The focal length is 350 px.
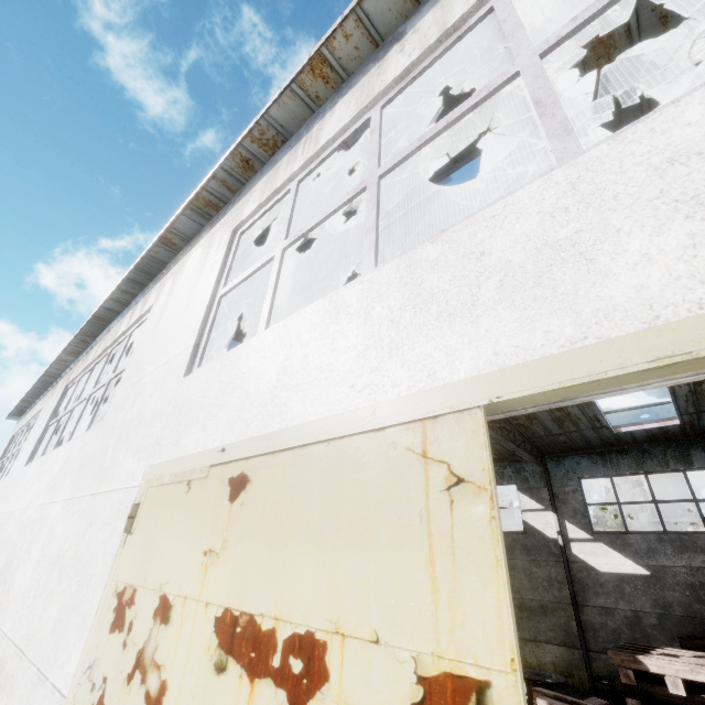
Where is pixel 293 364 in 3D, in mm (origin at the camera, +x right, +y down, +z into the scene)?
(-359, 70, 2148)

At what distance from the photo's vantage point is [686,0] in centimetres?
328

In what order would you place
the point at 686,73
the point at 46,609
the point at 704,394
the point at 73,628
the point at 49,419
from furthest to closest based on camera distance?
the point at 704,394, the point at 49,419, the point at 686,73, the point at 46,609, the point at 73,628

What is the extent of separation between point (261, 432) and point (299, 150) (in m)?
3.31

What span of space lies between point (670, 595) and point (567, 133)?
16349mm

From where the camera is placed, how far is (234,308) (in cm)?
783

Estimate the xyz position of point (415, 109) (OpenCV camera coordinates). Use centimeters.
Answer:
(74, -283, 411)

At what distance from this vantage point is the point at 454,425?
3.98 feet

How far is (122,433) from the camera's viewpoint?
3.95 metres

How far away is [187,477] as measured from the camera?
238cm

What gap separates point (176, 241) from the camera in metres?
5.97

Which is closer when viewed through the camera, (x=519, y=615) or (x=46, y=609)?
(x=46, y=609)

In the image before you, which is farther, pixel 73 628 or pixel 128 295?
pixel 128 295

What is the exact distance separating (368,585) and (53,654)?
3228mm

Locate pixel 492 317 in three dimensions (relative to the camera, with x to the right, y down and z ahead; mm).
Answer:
(532, -131, 1335)

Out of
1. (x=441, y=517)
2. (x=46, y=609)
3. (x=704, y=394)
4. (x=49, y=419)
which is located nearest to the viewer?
(x=441, y=517)

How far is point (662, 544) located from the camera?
1210 cm

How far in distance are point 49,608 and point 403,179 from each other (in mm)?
6143

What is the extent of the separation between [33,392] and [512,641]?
16464 mm

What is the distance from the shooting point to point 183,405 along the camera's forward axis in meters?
3.07

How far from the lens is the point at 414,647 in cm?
101

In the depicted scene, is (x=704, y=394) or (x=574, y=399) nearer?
(x=574, y=399)

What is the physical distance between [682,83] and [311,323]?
16.7 feet
